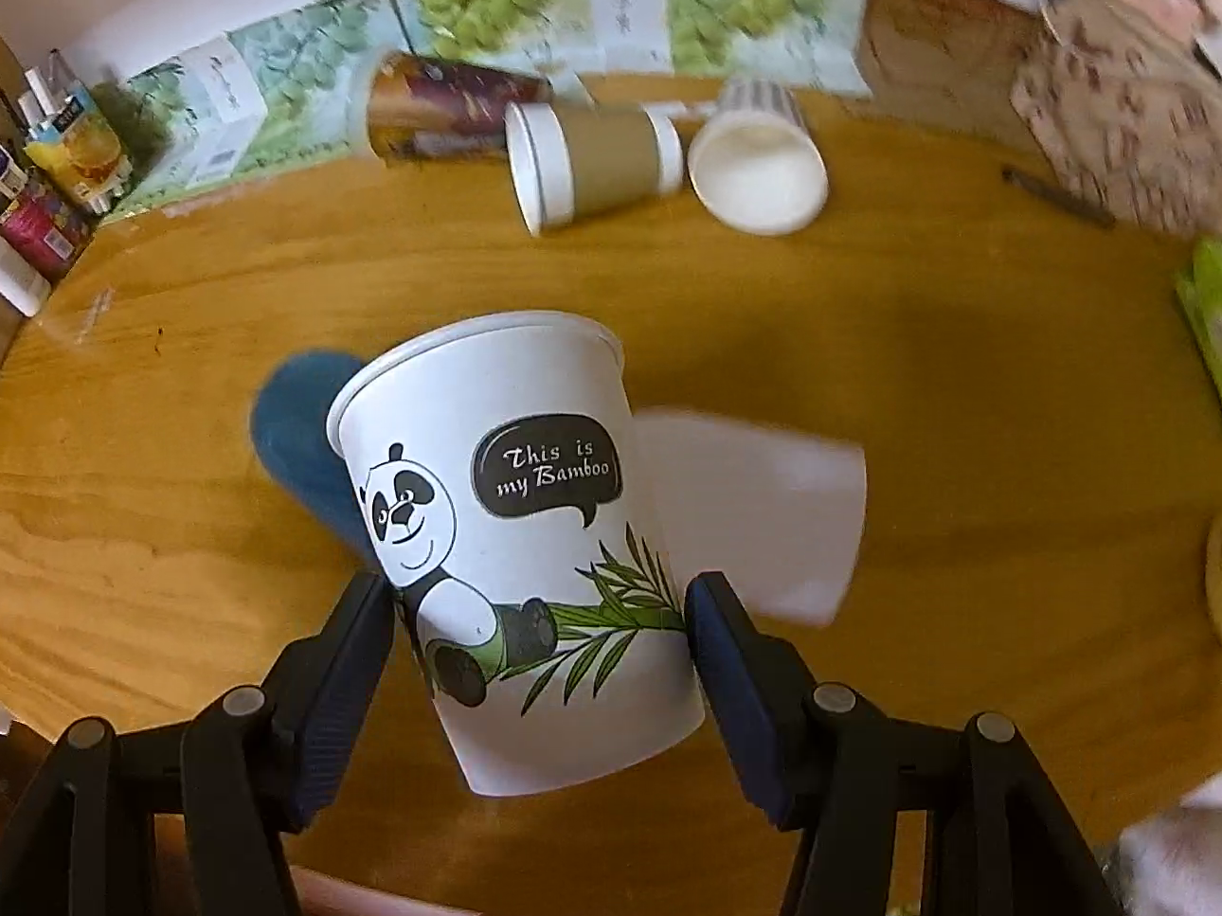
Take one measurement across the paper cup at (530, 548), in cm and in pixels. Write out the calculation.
Real size ≈ 5.1 cm
Endpoints: (394, 585), (654, 516)
Apparent size = sqrt((654 - 394)^2 + (585 - 516)^2) = 269 px
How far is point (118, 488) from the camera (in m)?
0.29
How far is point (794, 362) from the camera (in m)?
0.26
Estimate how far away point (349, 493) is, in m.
0.20
